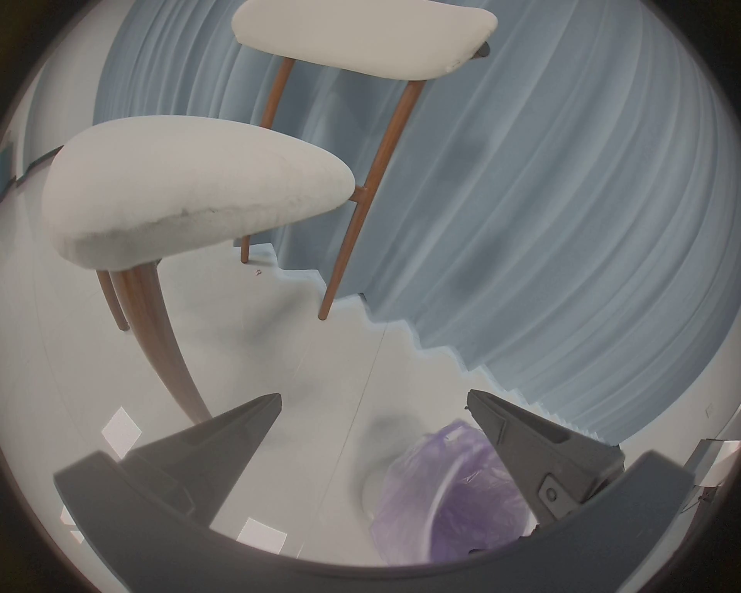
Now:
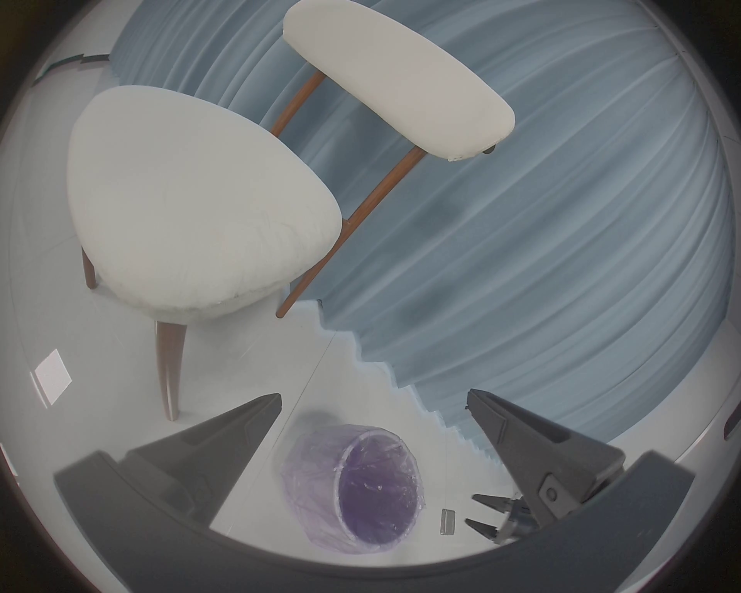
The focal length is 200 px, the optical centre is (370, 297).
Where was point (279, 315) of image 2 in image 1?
[322, 317]
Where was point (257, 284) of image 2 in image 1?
[221, 200]
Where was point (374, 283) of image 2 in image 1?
[415, 254]
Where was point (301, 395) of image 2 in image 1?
[362, 399]
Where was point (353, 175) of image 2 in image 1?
[357, 148]
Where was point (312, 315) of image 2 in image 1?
[358, 312]
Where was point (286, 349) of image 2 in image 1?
[336, 350]
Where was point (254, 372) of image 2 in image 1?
[304, 382]
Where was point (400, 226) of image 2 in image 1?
[424, 185]
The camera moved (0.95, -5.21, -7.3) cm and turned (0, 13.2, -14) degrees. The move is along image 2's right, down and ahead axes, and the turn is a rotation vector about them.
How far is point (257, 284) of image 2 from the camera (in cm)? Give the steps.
Match in image 1: (221, 200)
Lens distortion: too large to triangulate
Depth ≈ 12.9 cm
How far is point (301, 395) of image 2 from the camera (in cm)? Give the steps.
Match in image 1: (362, 399)
Lens distortion: too large to triangulate
Depth ≈ 52.3 cm
